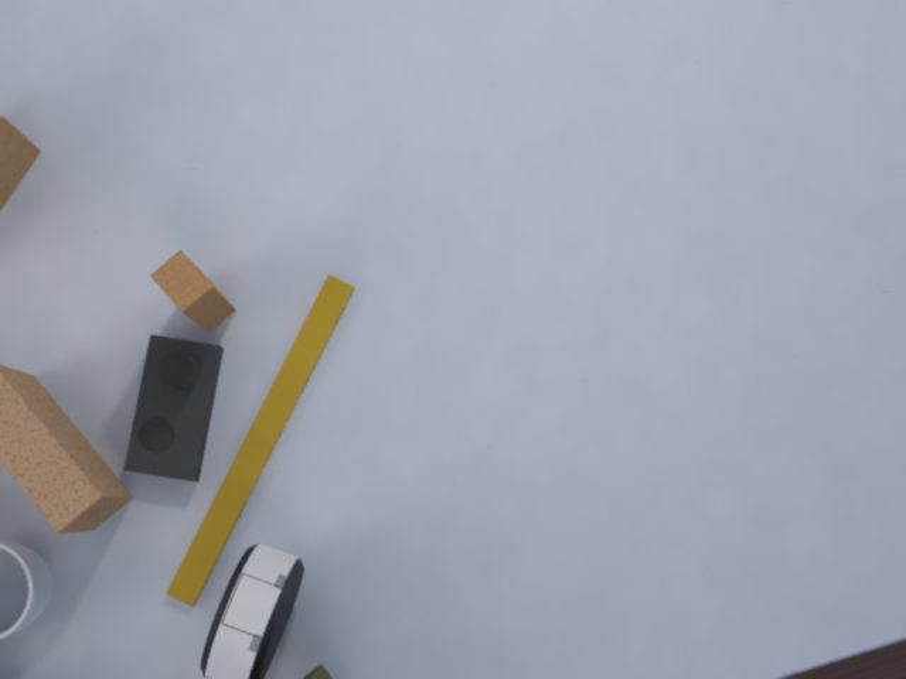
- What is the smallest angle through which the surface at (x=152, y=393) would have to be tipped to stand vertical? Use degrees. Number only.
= 90
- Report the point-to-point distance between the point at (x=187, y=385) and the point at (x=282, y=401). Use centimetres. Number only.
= 6.2
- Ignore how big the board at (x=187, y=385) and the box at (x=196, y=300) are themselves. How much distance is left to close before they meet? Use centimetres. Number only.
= 0.8
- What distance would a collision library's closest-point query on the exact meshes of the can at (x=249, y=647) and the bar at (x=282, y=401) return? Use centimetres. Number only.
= 2.2
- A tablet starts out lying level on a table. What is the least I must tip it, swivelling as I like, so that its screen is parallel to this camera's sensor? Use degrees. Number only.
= 8
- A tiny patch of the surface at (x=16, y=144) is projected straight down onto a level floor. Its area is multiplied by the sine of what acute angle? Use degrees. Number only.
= 0
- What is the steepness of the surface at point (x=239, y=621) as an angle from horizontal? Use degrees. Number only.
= 1
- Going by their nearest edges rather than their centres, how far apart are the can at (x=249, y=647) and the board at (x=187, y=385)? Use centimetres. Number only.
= 5.9
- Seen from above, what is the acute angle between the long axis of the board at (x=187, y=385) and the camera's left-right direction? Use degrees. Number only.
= 81
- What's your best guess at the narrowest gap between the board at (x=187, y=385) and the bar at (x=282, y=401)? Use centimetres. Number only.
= 1.4
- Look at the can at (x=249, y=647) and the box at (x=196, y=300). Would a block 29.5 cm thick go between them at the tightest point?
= no
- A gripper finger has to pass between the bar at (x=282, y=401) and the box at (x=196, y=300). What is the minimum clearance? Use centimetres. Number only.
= 4.4
